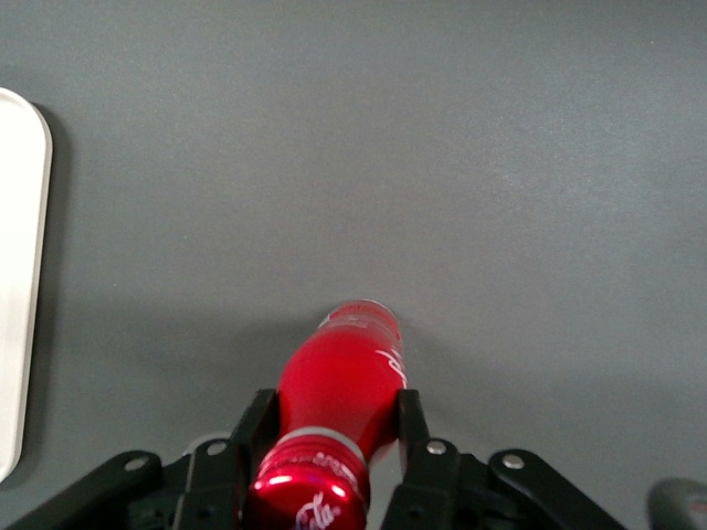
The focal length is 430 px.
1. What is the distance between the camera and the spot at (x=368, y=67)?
266 mm
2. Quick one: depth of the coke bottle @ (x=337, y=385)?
137 mm
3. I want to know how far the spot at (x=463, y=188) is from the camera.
269 mm
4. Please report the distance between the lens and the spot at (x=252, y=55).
267 mm
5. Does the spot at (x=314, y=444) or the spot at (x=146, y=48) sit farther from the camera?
the spot at (x=146, y=48)
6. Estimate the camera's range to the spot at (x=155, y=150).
273 mm
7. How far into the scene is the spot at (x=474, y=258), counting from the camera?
272 mm
